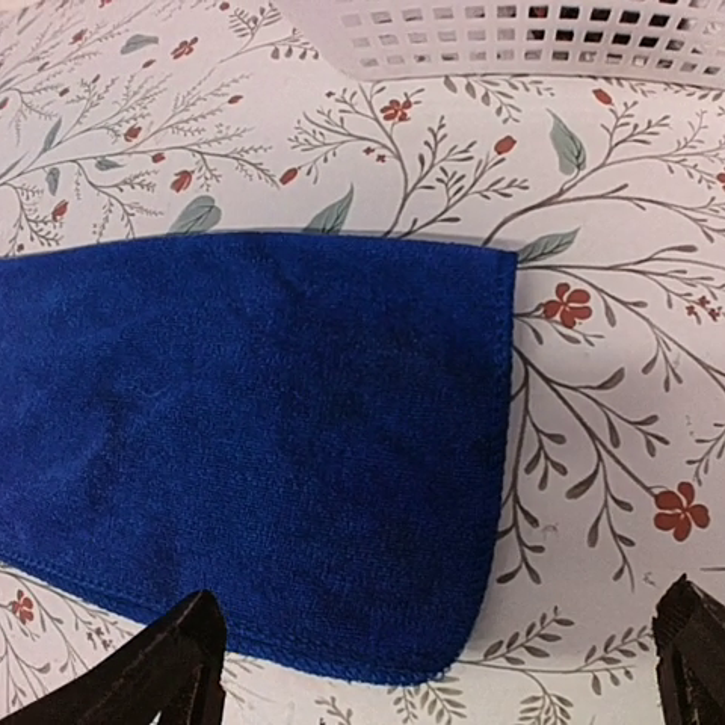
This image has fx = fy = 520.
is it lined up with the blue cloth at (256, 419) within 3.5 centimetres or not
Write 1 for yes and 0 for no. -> 0
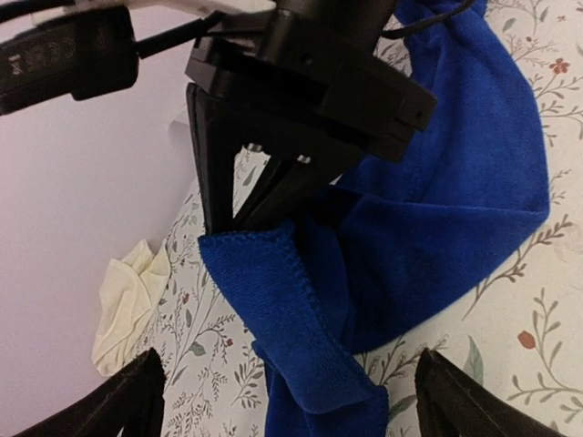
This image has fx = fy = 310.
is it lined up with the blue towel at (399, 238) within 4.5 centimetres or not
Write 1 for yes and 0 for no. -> 0
